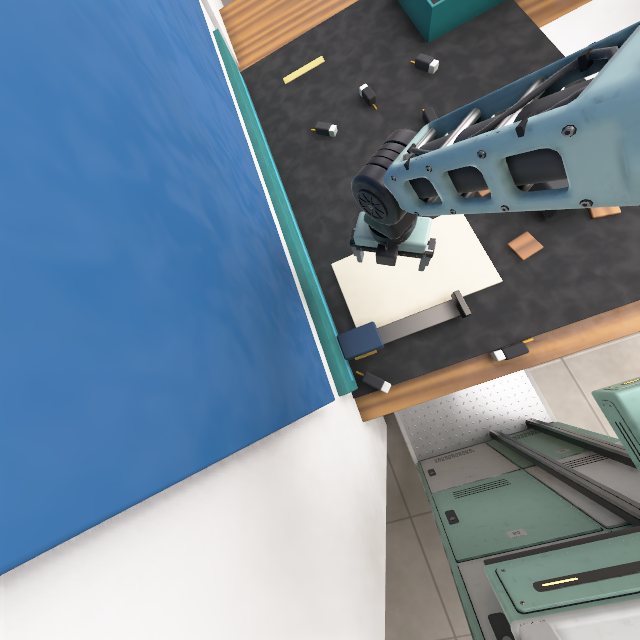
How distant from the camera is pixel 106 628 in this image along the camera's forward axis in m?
0.075

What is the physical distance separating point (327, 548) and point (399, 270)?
0.594 meters

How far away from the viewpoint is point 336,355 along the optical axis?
0.526m

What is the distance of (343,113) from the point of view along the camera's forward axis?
825 millimetres

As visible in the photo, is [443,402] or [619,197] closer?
[619,197]

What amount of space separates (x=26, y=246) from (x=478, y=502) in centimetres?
89.9

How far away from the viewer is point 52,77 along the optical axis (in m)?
0.107

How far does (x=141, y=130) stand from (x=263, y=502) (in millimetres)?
239

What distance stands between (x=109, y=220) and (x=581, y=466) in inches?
39.83

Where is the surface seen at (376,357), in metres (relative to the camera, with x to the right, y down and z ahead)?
(0.142, 0.094, 0.654)

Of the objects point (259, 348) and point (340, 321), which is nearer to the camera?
point (259, 348)

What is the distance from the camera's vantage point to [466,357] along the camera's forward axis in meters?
0.604

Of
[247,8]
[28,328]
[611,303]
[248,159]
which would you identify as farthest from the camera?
[247,8]

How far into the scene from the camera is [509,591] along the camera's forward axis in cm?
33.6

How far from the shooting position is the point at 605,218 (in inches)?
23.21

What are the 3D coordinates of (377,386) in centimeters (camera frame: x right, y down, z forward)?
(13.6, 15.7, 61.5)

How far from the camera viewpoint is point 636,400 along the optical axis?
36.3 cm

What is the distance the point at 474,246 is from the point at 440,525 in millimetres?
684

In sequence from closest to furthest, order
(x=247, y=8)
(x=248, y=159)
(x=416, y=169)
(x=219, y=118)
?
(x=416, y=169), (x=219, y=118), (x=248, y=159), (x=247, y=8)

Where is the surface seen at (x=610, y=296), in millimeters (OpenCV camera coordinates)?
(624, -50, 559)

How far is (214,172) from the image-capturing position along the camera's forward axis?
0.252 metres

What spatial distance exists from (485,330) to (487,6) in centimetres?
95.9
